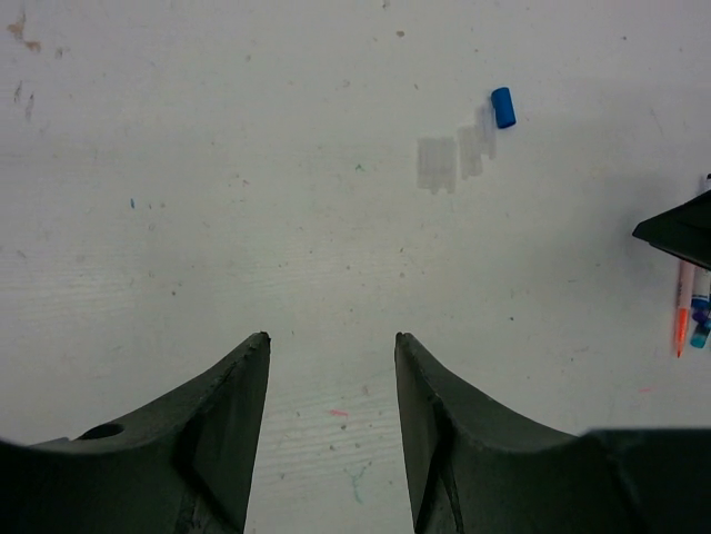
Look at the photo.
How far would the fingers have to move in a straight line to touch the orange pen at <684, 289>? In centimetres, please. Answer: 39.8 centimetres.
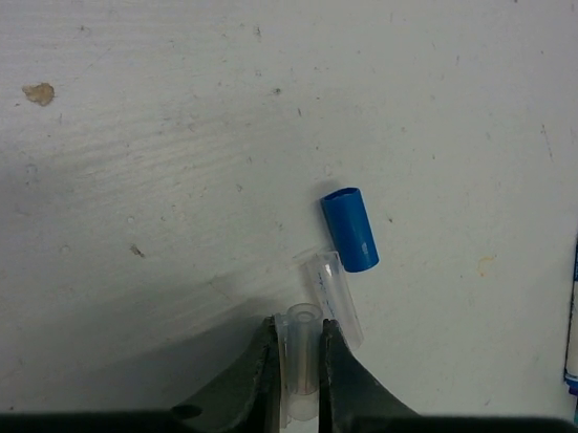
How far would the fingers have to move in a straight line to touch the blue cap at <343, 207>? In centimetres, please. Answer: 4.5 centimetres.
